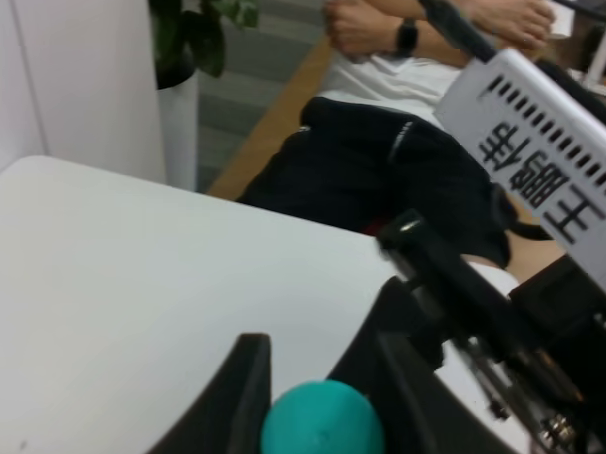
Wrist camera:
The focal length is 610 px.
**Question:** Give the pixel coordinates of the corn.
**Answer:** no corn in this image

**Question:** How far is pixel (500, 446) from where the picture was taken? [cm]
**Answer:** 7.8

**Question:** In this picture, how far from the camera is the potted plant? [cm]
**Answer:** 100.3

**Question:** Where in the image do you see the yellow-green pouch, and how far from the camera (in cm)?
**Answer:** not in the image

